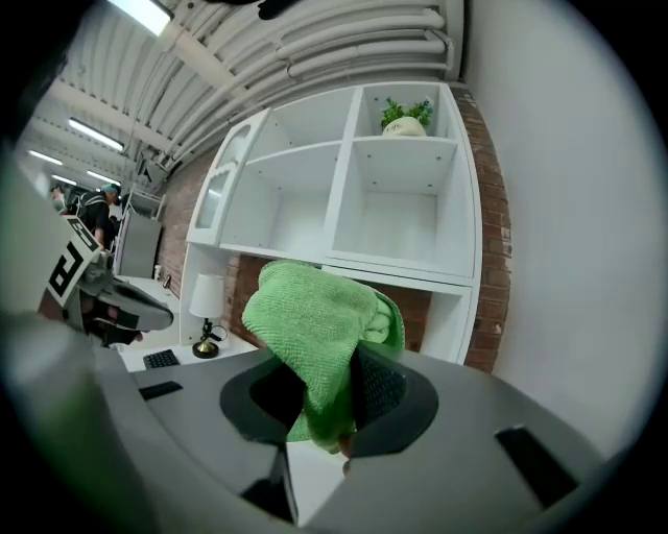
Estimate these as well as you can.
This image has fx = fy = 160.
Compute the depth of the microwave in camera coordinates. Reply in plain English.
No microwave in view, so I can't say.
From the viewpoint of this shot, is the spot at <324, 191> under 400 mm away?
No.
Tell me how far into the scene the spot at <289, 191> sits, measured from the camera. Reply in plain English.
The depth of the spot at <289, 191> is 664 mm.
